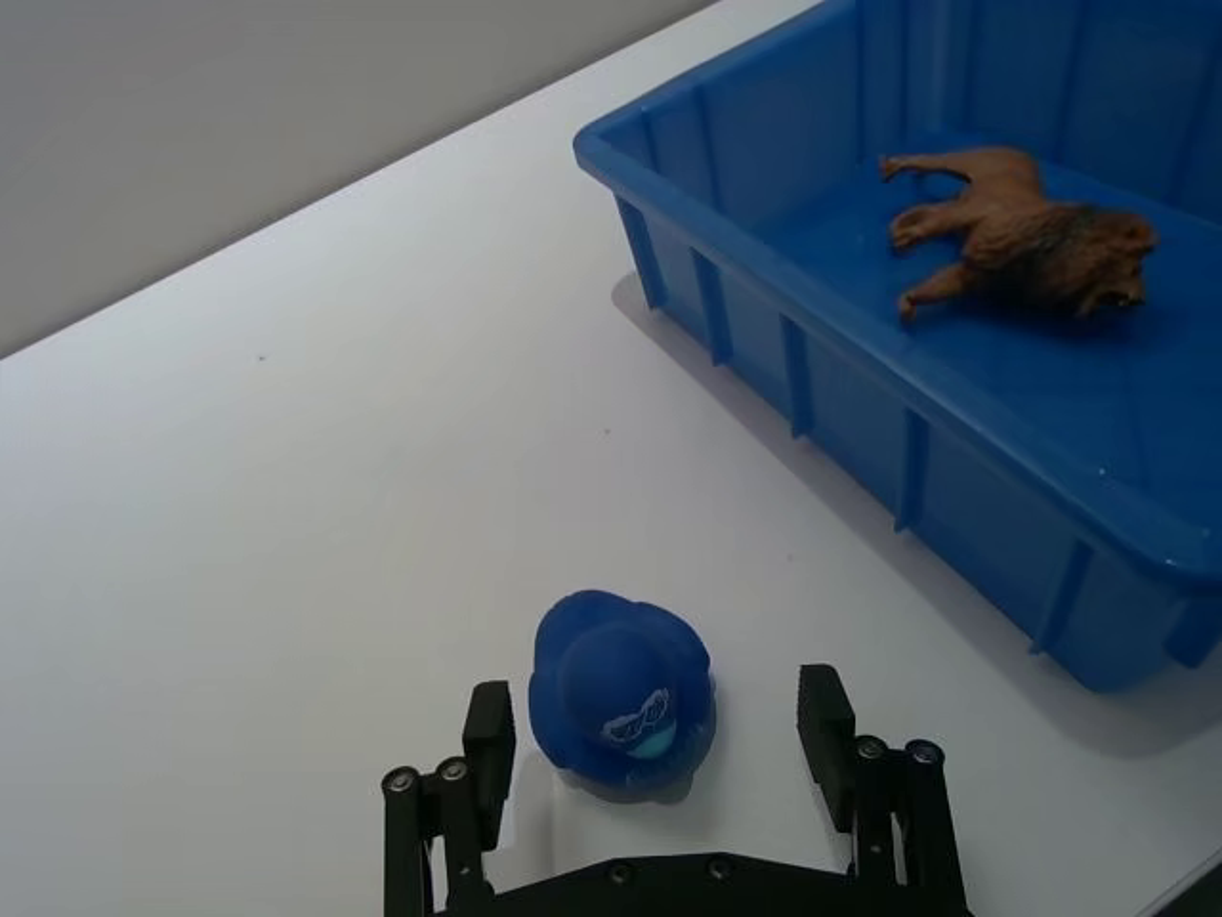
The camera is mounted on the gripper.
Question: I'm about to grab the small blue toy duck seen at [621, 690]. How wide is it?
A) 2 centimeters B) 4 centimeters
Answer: B

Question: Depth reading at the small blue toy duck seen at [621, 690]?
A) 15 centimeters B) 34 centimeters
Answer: A

